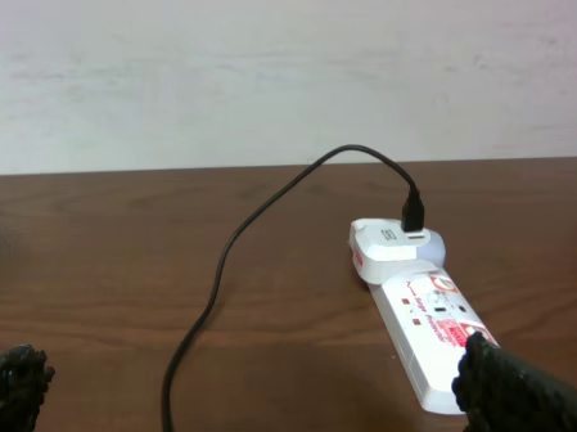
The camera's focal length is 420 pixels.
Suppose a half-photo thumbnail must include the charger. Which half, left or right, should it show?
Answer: right
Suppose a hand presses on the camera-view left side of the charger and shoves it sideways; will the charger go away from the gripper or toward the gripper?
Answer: away from the gripper
